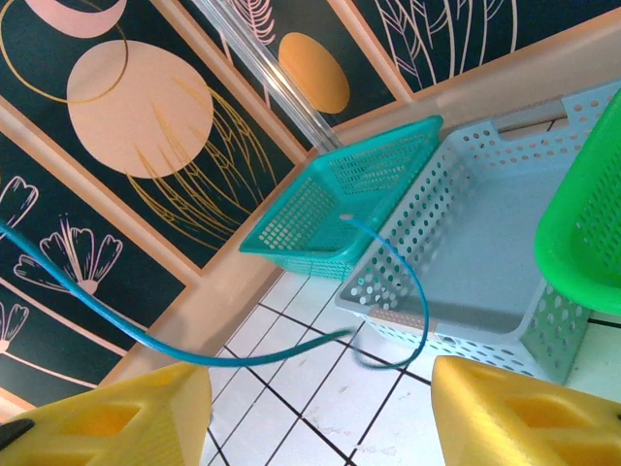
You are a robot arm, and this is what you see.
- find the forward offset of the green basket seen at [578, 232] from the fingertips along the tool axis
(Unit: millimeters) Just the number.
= 174
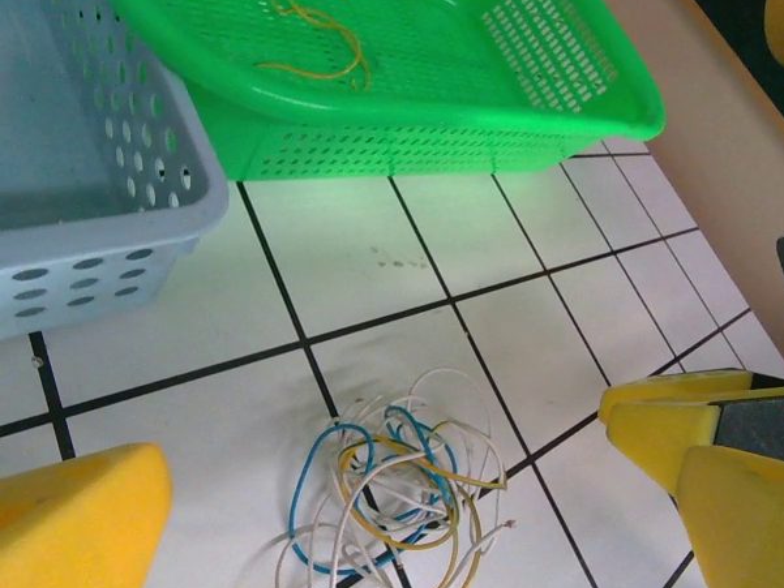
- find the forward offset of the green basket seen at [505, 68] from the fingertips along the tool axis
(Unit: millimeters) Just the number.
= 429
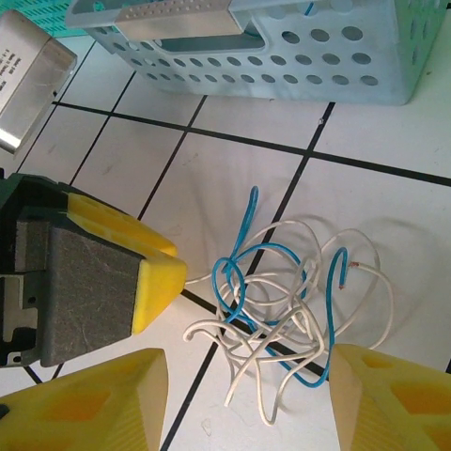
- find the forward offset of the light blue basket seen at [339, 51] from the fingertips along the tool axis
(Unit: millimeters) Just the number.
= 113
